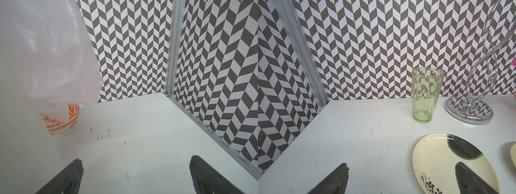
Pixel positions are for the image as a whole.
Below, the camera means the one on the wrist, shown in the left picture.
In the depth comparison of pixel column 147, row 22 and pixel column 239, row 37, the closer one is pixel column 239, row 37.
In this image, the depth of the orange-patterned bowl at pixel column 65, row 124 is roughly 28.1 cm.
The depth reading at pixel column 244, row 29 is 23.9 cm.
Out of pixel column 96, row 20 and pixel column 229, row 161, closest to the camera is pixel column 229, row 161.
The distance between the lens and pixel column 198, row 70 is 37.8 cm.
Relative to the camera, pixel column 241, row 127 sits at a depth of 27.0 cm.
